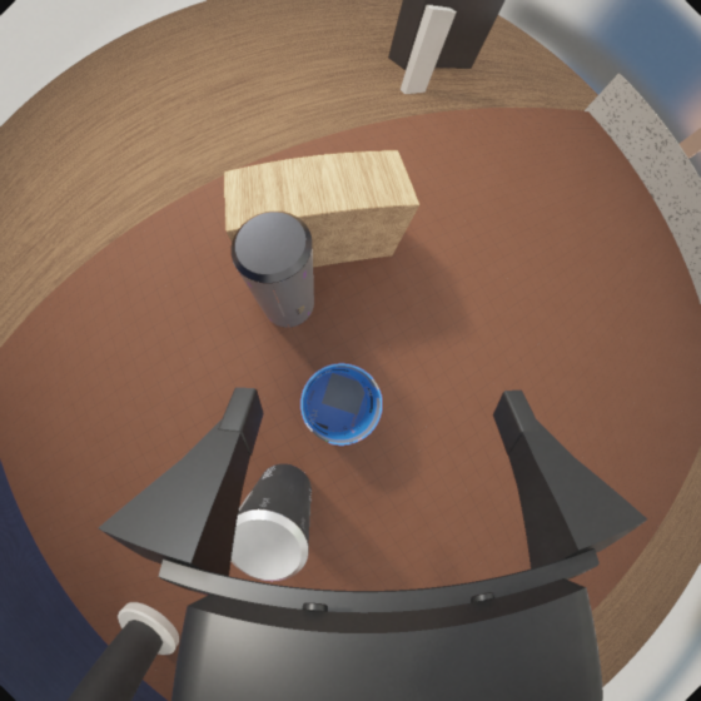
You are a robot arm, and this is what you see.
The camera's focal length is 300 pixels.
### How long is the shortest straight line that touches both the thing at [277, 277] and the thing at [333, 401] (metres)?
about 0.054 m

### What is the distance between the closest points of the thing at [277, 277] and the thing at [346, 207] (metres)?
about 0.009 m

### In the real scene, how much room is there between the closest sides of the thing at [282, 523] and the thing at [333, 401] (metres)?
about 0.045 m

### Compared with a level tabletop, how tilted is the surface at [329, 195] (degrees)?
about 0 deg

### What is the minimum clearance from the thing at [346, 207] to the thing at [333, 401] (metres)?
about 0.112 m

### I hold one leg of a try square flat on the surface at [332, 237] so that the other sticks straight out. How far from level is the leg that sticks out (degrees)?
about 0 deg

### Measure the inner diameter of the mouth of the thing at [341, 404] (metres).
about 0.061 m

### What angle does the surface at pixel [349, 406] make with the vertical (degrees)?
about 90 deg

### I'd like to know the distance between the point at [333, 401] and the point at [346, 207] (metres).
about 0.179 m

